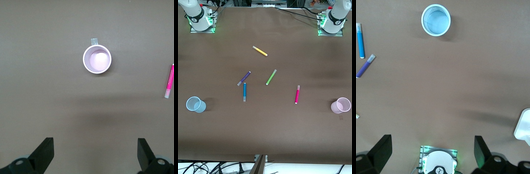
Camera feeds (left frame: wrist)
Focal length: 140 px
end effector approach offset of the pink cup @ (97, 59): 38.1 centimetres.
